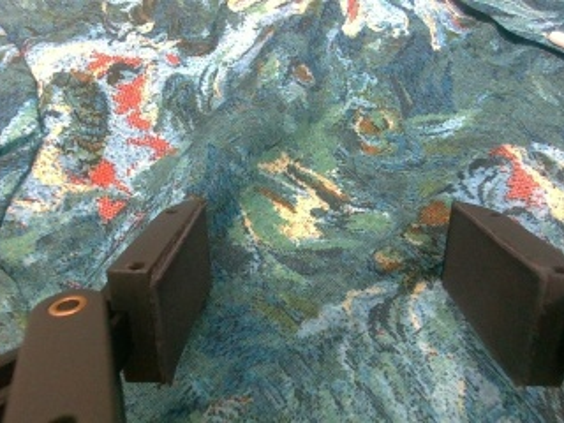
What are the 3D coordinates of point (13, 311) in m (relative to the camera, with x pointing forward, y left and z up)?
(0.101, 0.071, -0.026)

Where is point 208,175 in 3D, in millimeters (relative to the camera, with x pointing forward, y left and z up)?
(118, 22, 11)

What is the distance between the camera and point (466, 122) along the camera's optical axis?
0.13 m

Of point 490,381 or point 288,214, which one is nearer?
point 490,381

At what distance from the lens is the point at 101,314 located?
0.06 m

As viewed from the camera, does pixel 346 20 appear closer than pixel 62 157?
No

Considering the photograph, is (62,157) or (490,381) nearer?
(490,381)

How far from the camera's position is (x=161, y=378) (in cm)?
6.8

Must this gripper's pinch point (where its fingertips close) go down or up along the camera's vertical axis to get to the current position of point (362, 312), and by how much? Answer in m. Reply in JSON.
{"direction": "down", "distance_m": 0.020}

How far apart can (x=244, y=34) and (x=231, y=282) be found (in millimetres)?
93

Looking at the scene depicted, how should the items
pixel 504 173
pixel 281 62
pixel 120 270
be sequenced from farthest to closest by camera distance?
pixel 281 62 > pixel 504 173 > pixel 120 270

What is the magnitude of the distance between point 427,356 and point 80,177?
4.33 inches

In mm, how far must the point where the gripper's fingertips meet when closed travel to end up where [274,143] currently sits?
35

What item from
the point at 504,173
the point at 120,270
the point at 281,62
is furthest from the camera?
the point at 281,62

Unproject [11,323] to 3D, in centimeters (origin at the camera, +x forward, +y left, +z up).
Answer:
(10.0, 7.0, -2.9)

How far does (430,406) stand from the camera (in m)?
0.09

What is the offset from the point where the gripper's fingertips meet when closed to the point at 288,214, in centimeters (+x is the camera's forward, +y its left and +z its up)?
(0.1, 1.1, 0.6)

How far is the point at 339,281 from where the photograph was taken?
0.339ft

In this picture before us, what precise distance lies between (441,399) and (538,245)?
1.73 inches

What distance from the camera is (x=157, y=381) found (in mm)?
68

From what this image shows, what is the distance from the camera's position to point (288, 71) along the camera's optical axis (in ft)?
0.44

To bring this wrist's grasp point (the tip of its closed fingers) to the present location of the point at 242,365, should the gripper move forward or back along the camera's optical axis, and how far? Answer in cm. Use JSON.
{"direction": "back", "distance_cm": 1.9}

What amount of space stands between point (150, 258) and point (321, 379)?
52mm

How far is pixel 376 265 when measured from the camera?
4.15 inches

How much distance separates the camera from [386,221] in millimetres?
112

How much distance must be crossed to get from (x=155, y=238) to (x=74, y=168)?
0.06 m

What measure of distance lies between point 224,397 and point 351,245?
0.168 ft
